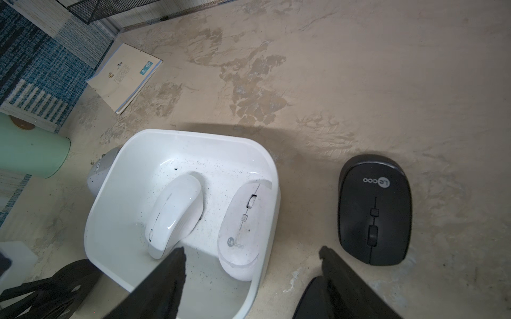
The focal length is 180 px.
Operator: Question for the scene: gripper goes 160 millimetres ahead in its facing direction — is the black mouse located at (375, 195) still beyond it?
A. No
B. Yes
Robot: A
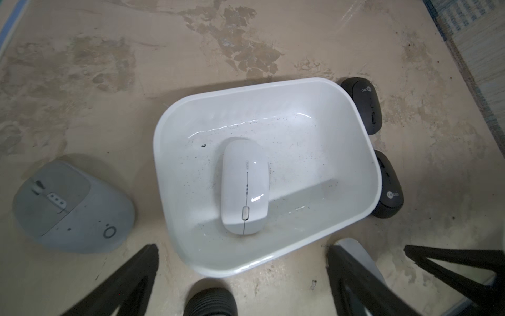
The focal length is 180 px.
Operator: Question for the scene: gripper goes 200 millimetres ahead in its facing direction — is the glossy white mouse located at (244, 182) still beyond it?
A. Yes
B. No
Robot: B
